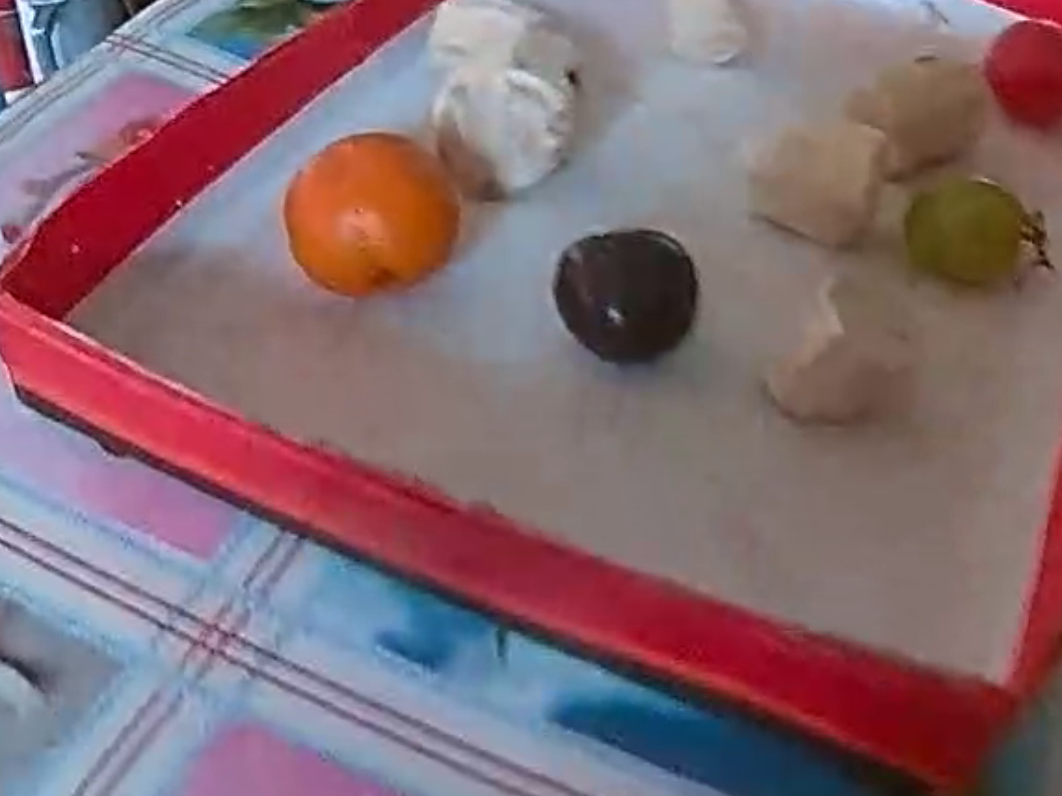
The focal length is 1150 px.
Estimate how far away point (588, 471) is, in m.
0.208
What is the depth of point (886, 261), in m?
0.252
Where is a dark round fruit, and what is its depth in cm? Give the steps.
Pixel: (629, 281)
Endpoints: (553, 296), (698, 296)
Size in the image = 698 − 553 = 145 px
True size ≈ 2.8 cm
Distance = focal length × true size ÷ size in the image = 1150 × 2.8 ÷ 145 = 22.2 cm
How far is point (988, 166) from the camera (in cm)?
28.3
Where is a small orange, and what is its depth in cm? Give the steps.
Pixel: (371, 214)
Endpoints: (287, 232), (455, 192)
Size in the image = √((455 − 287)² + (232 − 192)²) = 173 px
True size ≈ 3.5 cm
Distance = focal length × true size ÷ size in the image = 1150 × 3.5 ÷ 173 = 23.3 cm
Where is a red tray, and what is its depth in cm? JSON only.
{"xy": [917, 718], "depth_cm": 15.2}
